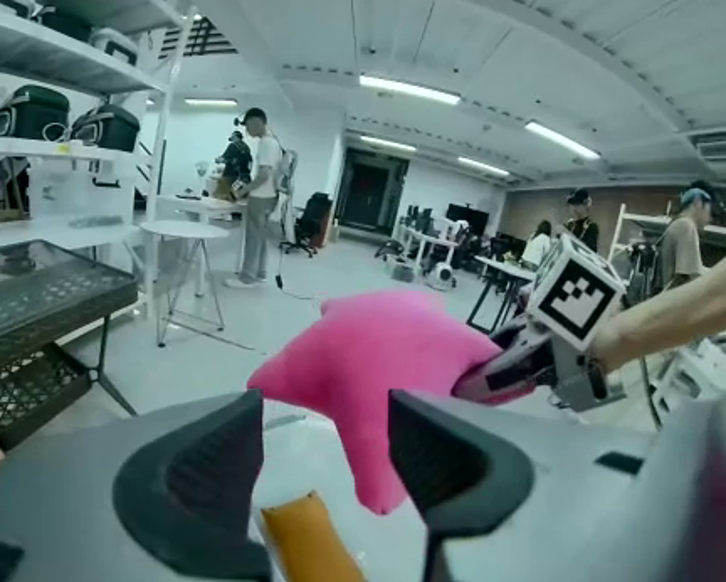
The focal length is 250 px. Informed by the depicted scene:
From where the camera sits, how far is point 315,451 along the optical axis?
0.78 meters

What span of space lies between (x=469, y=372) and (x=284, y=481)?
75.8 cm

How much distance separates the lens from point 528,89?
240.7 centimetres

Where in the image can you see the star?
(372, 360)

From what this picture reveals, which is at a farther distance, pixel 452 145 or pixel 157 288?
pixel 452 145

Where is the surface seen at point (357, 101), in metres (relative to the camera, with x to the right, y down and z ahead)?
(-0.018, -3.437, 3.914)

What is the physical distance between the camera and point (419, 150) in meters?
4.95

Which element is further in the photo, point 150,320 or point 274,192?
point 274,192

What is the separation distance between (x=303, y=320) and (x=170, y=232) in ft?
3.98

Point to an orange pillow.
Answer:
[315, 559]

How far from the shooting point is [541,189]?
15.936 feet

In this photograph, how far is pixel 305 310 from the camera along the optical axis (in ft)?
7.22

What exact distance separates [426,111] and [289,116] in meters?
2.54

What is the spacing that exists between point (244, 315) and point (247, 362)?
57.9 cm

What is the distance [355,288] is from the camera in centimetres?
314.5

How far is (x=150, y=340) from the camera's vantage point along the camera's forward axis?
3.904 ft

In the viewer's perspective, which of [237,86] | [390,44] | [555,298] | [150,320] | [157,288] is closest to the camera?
[555,298]

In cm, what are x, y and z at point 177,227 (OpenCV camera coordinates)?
(-102.0, -33.7, 114.8)

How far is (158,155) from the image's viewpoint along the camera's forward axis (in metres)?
1.02
